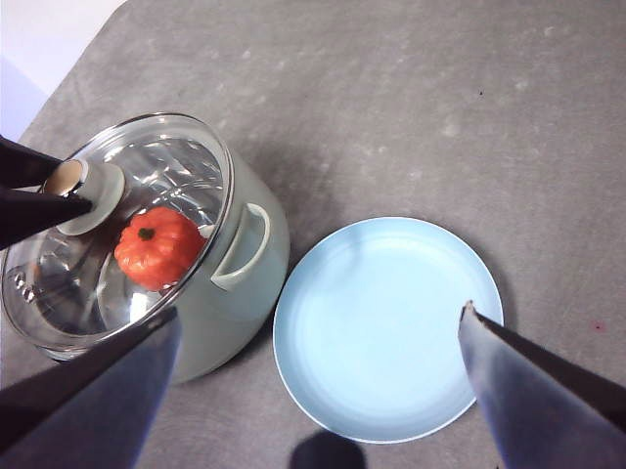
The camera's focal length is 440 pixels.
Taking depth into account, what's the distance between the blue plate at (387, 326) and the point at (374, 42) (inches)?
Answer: approximately 15.3 in
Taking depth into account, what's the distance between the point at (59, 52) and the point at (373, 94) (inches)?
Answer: approximately 41.8 in
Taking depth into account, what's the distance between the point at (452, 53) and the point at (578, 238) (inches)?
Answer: approximately 10.8 in
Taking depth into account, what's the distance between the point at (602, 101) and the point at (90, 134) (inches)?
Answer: approximately 28.2 in
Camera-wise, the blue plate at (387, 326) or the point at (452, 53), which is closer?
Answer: the blue plate at (387, 326)
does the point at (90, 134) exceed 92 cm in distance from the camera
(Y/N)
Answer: N
